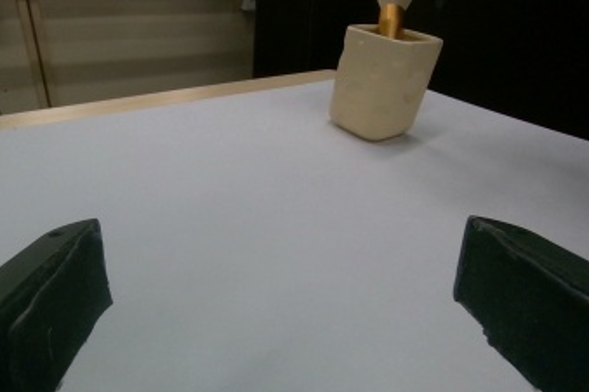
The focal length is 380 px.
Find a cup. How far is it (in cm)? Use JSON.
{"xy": [383, 82], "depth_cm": 38.0}
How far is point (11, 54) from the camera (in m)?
1.209
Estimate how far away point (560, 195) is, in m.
0.363
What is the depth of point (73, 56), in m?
1.347
